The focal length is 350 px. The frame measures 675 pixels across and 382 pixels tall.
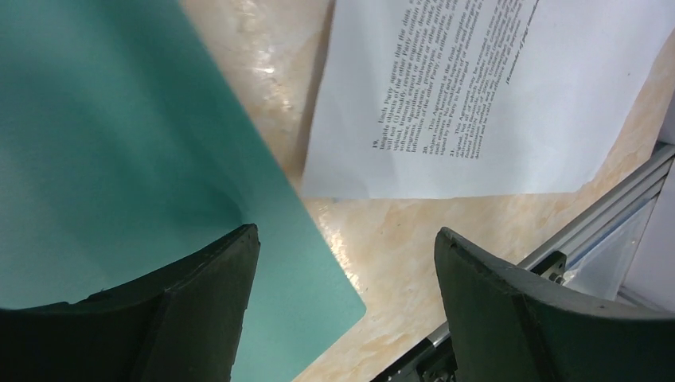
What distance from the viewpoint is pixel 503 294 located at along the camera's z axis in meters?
0.083

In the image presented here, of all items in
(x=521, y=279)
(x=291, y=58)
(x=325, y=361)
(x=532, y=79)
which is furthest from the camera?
(x=325, y=361)

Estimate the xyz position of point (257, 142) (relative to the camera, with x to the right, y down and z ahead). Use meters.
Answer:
(-0.035, -0.020, 0.141)

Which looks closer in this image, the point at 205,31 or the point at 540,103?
the point at 205,31

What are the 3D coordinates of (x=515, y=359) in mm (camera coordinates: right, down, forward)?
(39, 38, 77)

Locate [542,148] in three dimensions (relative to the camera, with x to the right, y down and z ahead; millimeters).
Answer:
(150, -32, 257)

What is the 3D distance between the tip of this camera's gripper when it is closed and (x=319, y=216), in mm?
30

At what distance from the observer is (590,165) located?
31.4 cm

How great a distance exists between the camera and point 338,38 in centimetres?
13.9

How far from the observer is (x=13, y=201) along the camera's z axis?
0.108 metres

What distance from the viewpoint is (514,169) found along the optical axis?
0.822ft

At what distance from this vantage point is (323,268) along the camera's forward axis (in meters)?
0.194

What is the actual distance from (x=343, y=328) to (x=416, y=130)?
0.138 m

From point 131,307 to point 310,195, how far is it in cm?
10.7

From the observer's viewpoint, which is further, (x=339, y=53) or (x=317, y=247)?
(x=317, y=247)

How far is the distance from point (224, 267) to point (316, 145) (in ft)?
0.230

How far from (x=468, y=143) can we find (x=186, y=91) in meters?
0.160

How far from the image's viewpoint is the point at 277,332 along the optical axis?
0.198 meters

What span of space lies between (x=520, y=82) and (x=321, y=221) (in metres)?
0.149

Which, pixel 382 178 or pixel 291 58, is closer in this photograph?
pixel 291 58

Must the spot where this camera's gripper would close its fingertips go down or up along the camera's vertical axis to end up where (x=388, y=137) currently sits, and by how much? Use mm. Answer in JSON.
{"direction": "up", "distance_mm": 47}

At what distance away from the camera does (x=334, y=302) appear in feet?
0.697

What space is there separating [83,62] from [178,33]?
29mm

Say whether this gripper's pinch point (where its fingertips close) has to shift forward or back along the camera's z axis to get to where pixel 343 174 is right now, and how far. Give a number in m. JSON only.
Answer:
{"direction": "forward", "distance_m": 0.022}

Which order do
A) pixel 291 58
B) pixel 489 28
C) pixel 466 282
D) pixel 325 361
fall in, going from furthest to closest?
1. pixel 325 361
2. pixel 489 28
3. pixel 291 58
4. pixel 466 282

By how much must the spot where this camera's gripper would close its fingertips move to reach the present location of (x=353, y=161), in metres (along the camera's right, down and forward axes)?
(0.005, -0.034, 0.022)

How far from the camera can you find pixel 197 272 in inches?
3.63
